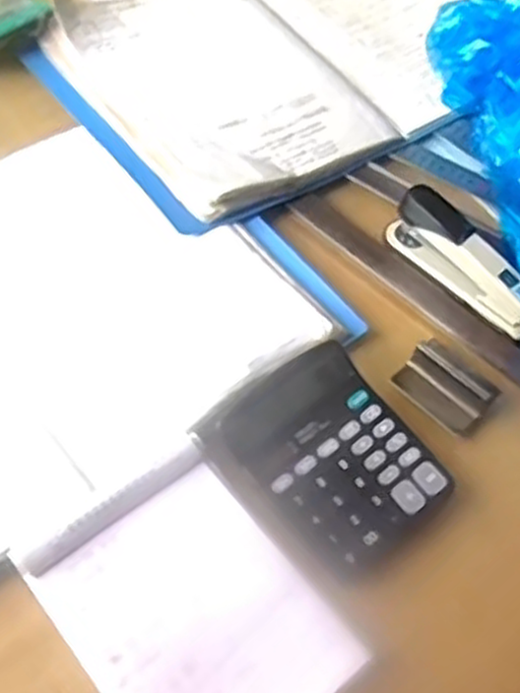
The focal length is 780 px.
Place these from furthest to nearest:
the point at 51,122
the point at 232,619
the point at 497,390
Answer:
the point at 51,122, the point at 497,390, the point at 232,619

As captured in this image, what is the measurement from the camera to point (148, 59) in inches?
31.55

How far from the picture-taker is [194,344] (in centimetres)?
60.9

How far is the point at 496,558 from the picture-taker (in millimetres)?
536

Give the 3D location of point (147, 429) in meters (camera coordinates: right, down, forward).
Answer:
(-0.081, 0.061, 0.563)

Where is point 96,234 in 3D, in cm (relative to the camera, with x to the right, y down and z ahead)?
(-13.8, -9.3, 67.4)

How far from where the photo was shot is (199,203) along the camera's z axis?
2.240 feet

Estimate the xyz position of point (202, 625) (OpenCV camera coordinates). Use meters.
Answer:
(-0.036, 0.176, 0.479)

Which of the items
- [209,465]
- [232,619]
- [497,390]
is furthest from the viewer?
[497,390]

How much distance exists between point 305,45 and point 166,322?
37.8 centimetres

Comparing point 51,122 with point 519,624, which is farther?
point 51,122

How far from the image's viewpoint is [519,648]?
0.504 m

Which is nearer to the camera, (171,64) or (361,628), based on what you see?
(361,628)

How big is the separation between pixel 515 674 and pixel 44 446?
1.190 feet

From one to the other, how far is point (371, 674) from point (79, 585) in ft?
0.650

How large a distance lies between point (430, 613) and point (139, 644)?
0.627 feet

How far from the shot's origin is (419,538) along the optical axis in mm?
525

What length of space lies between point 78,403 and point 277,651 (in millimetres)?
236

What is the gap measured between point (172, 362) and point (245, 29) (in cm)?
42.6

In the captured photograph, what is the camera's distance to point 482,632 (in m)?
0.503

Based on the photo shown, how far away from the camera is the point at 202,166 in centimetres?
70.6

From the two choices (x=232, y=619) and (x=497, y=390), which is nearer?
(x=232, y=619)

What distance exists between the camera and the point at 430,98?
2.571 ft
